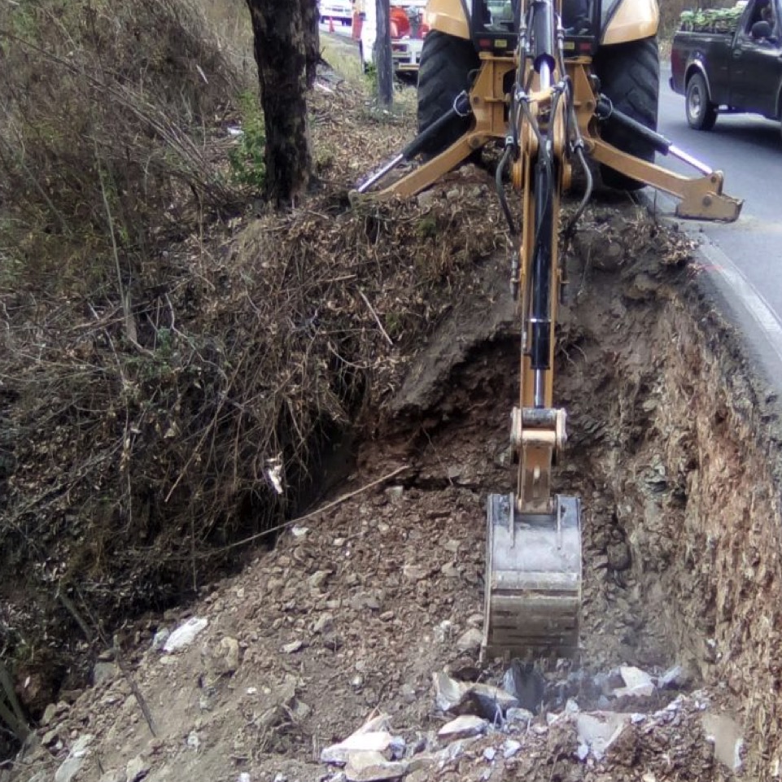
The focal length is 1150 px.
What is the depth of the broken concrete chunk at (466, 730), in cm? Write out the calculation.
Edge pixels: (437, 736), (489, 723)
True size ≈ 23.9 cm
Apparent size = √((489 - 437)² + (736 - 723)²) = 54 px
Depth = focal length · true size / apparent size = 1150 · 23.9 / 54 = 509.0 cm
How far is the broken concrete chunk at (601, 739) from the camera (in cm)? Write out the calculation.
Edge pixels: (576, 723), (629, 723)
True size ≈ 21.3 cm
Apparent size = 629 - 576 = 53 px
Depth = focal length · true size / apparent size = 1150 · 21.3 / 53 = 462.2 cm
